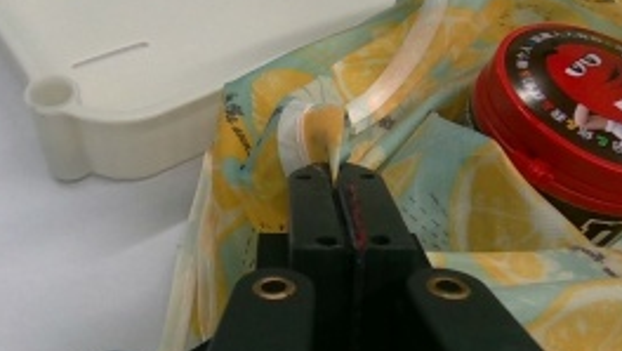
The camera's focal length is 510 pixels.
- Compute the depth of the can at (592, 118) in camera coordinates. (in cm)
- ~14.1 centimeters.
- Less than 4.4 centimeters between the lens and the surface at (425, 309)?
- No.
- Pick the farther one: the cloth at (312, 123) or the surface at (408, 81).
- The surface at (408, 81).
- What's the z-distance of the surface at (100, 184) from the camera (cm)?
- ~18.3 centimeters.
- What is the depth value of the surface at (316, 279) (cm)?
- ~8.0 centimeters.
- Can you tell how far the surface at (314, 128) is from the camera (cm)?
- ~12.4 centimeters.
